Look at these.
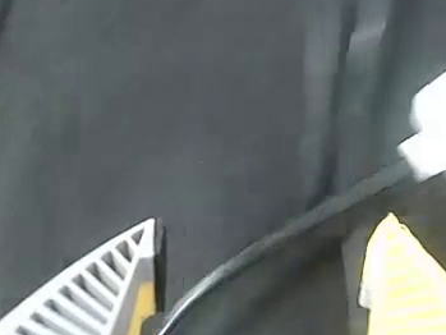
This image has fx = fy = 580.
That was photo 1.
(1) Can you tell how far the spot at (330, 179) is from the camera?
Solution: 17.0 cm
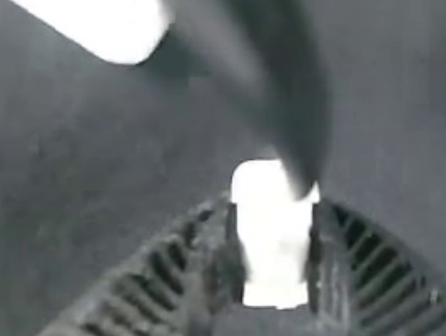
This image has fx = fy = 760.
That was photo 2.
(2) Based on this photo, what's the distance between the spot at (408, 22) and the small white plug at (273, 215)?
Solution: 9.5 cm
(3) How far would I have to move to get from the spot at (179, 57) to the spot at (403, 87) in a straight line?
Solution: 6.0 cm
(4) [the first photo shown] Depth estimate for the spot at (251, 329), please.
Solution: 16.3 cm
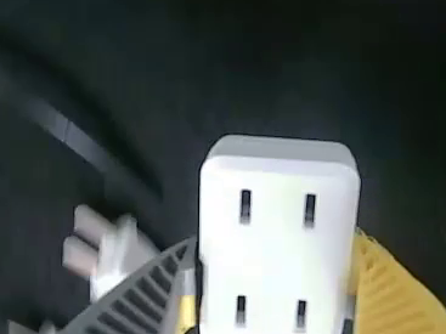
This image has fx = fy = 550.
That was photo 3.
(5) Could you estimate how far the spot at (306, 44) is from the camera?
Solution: 16.2 cm
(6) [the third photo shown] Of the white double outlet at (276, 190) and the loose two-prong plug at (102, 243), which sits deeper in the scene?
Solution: The loose two-prong plug
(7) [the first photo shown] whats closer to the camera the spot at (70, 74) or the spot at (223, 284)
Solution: The spot at (223, 284)
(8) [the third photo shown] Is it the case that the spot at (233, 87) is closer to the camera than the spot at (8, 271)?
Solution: Yes
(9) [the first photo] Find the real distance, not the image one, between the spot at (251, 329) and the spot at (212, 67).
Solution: 8.1 cm
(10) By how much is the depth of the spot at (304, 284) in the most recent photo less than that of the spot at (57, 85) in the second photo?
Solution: 8.9 cm
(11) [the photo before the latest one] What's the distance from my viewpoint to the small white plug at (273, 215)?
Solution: 12.2 cm
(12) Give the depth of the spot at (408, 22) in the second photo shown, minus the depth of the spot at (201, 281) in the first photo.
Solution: 2.6 cm
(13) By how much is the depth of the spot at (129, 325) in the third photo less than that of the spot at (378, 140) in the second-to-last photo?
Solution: 10.1 cm
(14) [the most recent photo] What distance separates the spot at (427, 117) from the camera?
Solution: 17.1 cm
